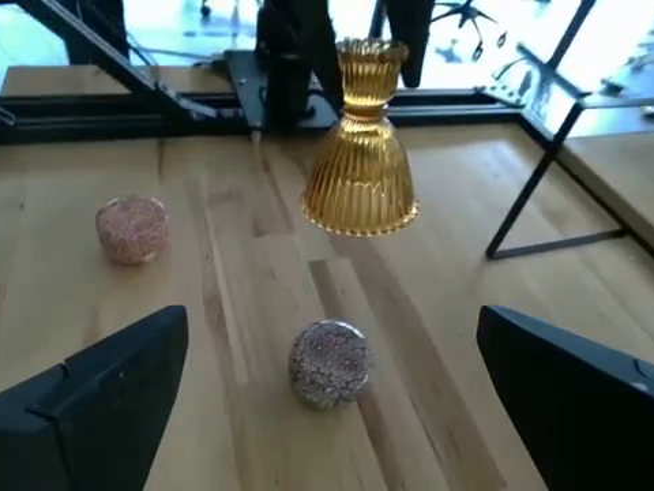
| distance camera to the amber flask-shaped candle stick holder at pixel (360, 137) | 24 centimetres |
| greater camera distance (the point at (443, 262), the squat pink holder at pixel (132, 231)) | The point at (443, 262) |
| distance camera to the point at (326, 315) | 40 centimetres |
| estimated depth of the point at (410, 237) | 48 centimetres |
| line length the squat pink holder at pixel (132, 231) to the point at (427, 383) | 28 centimetres |
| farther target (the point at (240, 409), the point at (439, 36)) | The point at (439, 36) |
